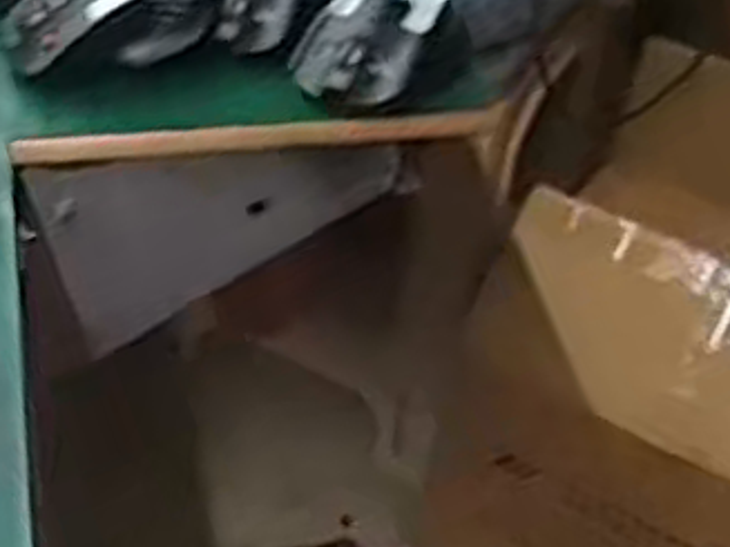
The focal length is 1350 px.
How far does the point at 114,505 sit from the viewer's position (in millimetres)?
1260

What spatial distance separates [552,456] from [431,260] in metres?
0.261

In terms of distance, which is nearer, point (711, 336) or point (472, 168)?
point (711, 336)

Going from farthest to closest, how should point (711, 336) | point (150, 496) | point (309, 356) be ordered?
point (309, 356) → point (150, 496) → point (711, 336)

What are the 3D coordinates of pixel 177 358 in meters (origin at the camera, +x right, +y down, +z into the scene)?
(-0.213, 0.097, 1.543)

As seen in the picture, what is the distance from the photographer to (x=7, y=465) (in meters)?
0.508

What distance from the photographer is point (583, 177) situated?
1443mm

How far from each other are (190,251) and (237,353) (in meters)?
0.818

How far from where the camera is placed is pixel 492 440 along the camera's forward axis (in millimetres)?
1259

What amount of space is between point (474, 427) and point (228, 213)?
60.9 cm

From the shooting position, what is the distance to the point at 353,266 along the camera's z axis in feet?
4.749

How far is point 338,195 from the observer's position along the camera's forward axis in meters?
0.721

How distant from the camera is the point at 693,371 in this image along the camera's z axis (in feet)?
3.829

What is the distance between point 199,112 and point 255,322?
845mm

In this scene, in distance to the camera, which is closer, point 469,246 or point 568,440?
point 568,440

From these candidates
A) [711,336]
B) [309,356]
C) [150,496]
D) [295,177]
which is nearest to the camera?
[295,177]

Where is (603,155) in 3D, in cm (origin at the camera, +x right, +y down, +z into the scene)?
(23.0, -11.8, 144.1)

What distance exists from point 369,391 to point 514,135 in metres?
0.355

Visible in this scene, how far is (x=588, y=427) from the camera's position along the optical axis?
3.955 ft

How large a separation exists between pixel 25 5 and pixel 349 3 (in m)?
0.169

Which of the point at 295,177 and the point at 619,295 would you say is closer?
the point at 295,177

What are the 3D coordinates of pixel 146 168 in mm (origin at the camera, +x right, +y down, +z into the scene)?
(-111, -54, 684)

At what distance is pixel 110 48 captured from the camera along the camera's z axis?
68.7cm
